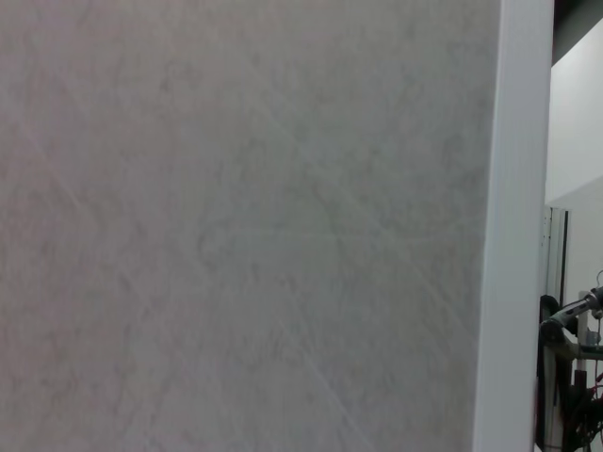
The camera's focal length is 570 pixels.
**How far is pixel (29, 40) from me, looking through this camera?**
0.640 m

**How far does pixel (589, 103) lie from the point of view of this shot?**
3.544 m

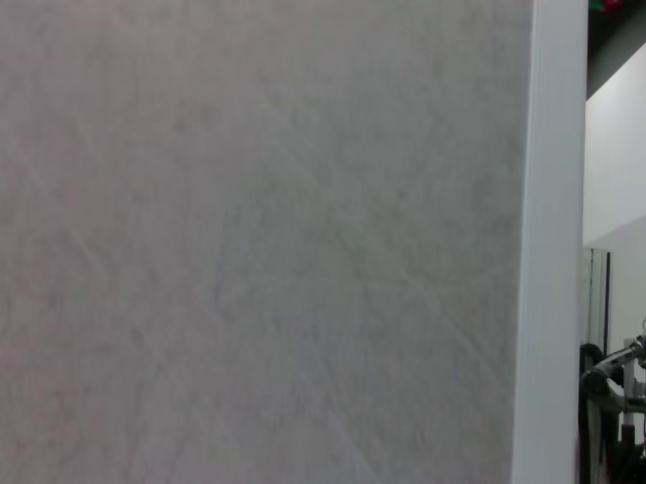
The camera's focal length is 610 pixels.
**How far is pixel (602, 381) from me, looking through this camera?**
1.756 m

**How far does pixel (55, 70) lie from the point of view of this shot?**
0.659 m

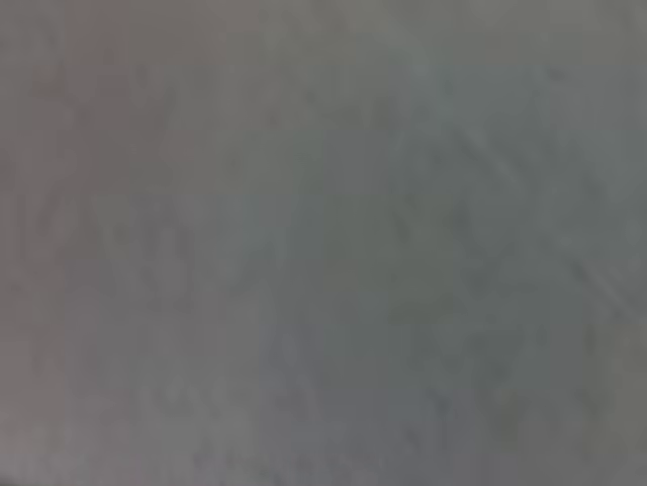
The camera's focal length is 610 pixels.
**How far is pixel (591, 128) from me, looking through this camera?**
0.447 m

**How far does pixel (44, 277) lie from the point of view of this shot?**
0.673 m

